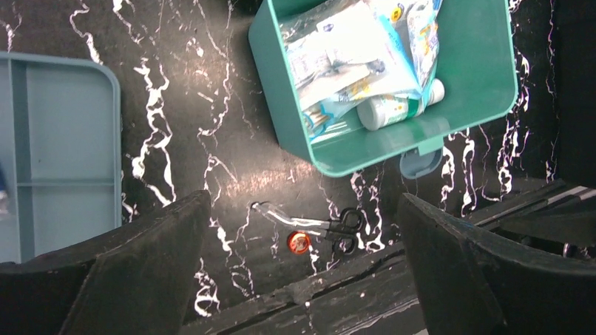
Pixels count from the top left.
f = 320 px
Would the blue-teal divided plastic tray at (59, 92) appear on the right or left if this photo were shown unmirrored?
A: left B: right
A: left
If this photo were mirrored horizontally, on which side of the scissors at (338, 231) would the gripper appear, left or right?
A: left B: right
B: right
